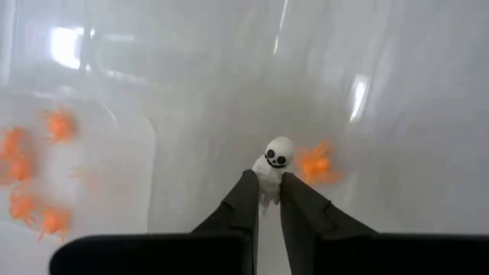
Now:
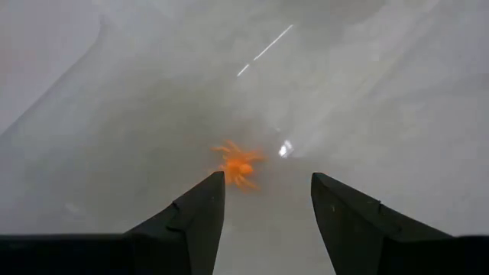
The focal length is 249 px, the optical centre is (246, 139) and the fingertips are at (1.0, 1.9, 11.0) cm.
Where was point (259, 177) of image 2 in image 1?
[339, 163]
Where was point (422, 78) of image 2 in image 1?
out of view
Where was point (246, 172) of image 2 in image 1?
[324, 166]
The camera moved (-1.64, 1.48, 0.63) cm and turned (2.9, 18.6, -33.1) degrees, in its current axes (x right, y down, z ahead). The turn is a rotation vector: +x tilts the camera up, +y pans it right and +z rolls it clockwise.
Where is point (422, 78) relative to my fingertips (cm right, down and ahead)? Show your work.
Same point in image 1: out of view, so can't triangulate
Depth by eye: about 16.0 cm
Right of the camera: about 11.5 cm
Down from the camera: about -4.0 cm
Offset = (right, down, depth) - fingertips = (11.5, -4.0, 16.0) - (1.0, 1.9, 11.0) = (10.5, -5.9, 5.0) cm
Between the fingers? no
